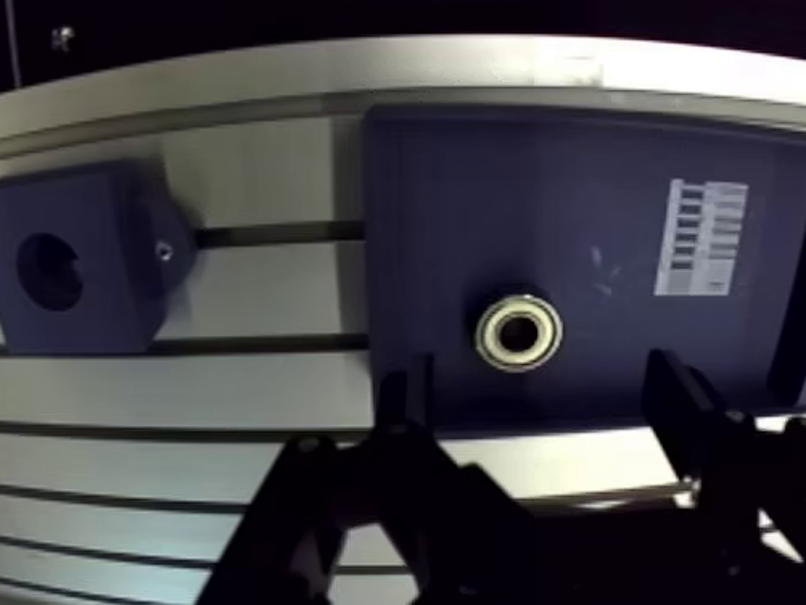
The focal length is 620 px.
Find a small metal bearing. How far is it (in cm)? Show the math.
Position in the image: (518, 329)
Opposite edges: (488, 363), (548, 302)
Span in pixels = sqrt((548 - 488)^2 + (363 - 302)^2) = 86 px
True span: about 3.4 cm
Distance from the camera = focal length * true span / span in pixels = 620 * 3.4 / 86 = 24.5 cm
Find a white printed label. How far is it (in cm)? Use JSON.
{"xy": [707, 205], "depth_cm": 23.0}
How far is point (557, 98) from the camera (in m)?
0.218
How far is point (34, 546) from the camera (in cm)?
32.8
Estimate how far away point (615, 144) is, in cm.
21.9
